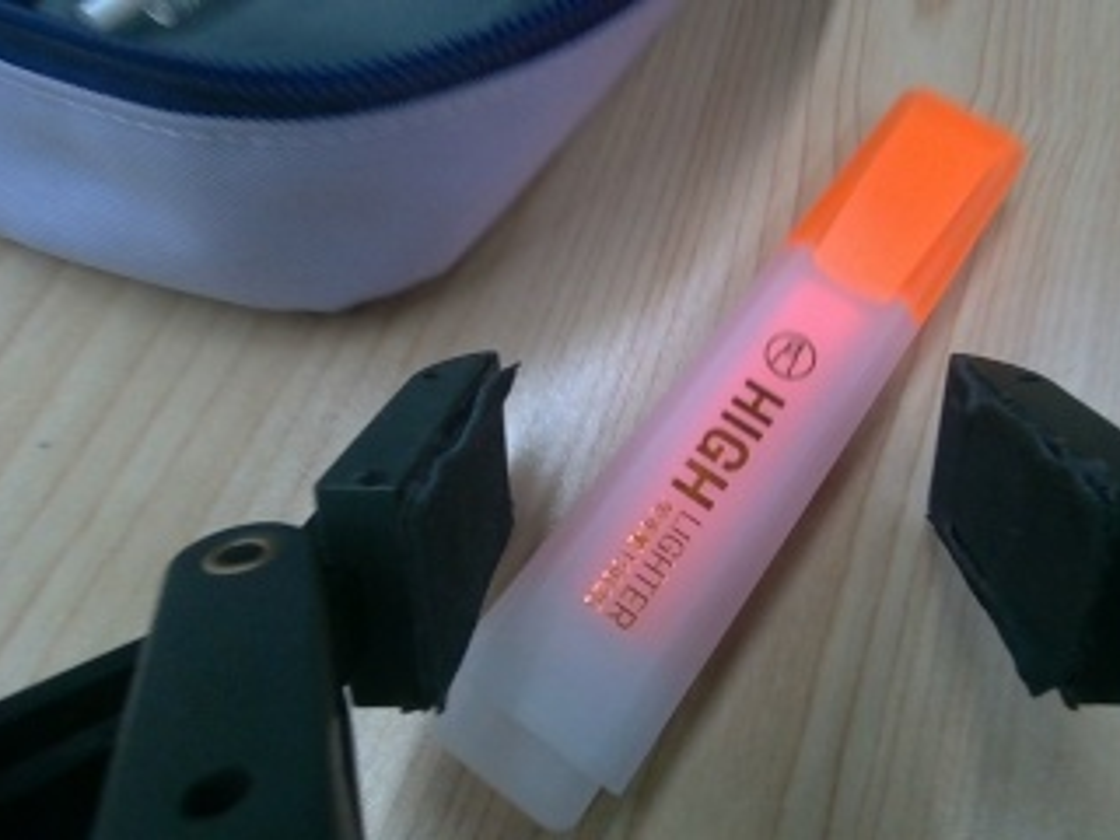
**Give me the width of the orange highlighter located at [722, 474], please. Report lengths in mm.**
25 mm

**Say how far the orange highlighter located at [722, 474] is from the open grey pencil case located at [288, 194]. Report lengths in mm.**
65 mm

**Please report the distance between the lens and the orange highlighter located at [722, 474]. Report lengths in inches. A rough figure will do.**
4 in

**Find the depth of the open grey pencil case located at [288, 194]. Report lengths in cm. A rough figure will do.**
9 cm

